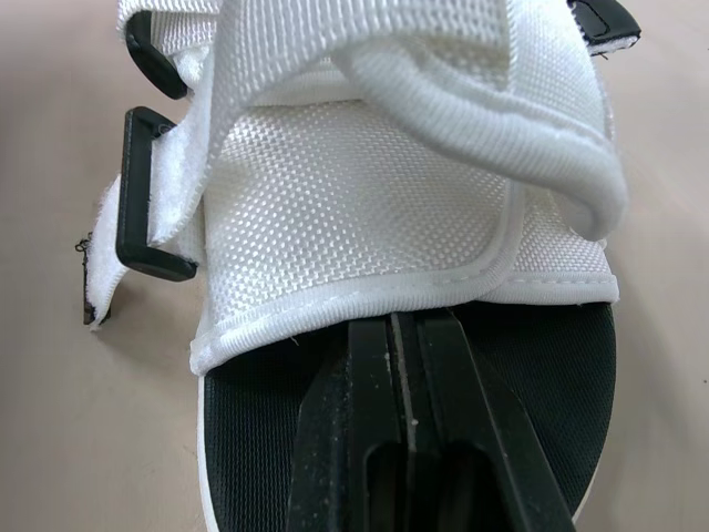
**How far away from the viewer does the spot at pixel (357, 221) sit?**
3.0 in

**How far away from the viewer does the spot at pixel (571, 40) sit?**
2.8 in

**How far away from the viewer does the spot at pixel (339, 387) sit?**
2.5 in

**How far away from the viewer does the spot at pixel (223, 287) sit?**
3.1 in

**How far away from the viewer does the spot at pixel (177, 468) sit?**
3.6 in

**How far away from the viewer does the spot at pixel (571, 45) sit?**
2.7 in

